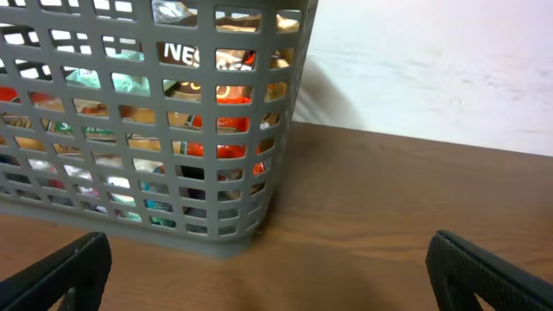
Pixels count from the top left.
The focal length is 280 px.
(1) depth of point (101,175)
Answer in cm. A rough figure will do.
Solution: 24 cm
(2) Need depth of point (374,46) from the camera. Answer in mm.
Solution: 541 mm
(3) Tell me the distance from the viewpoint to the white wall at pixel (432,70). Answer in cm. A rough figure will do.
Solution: 54 cm
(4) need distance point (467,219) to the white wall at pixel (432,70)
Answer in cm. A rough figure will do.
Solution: 30 cm
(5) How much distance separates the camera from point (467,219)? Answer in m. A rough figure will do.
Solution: 0.38 m
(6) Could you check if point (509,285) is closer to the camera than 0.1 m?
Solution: Yes
